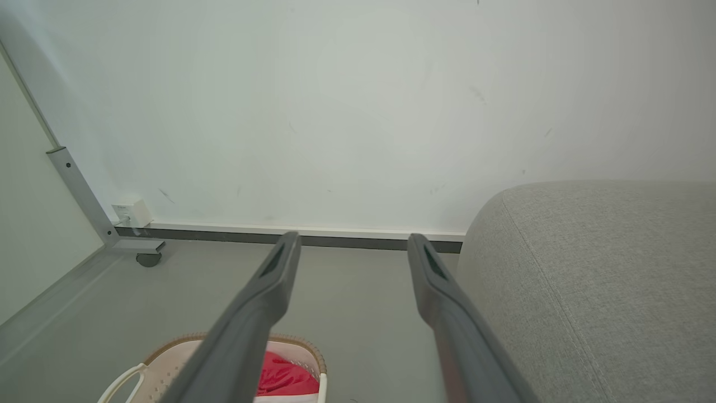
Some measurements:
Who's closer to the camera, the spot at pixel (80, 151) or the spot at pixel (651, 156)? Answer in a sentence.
The spot at pixel (651, 156) is closer to the camera.
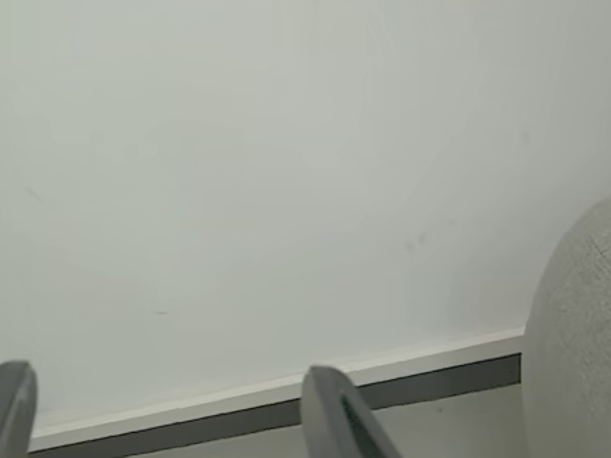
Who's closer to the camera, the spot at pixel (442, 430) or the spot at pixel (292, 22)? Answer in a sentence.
The spot at pixel (292, 22) is closer to the camera.
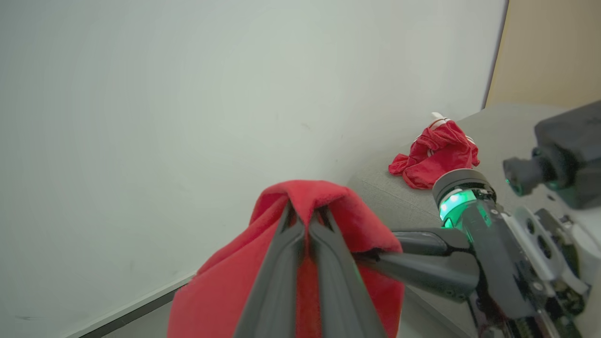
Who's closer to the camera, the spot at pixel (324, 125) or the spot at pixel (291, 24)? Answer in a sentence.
The spot at pixel (291, 24) is closer to the camera.
